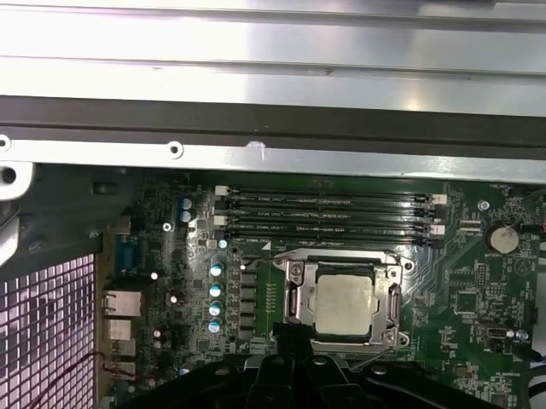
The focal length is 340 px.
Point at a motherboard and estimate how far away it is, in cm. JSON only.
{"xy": [404, 270], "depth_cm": 24.8}
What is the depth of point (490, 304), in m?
0.249
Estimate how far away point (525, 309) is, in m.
0.248
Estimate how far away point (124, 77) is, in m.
0.261
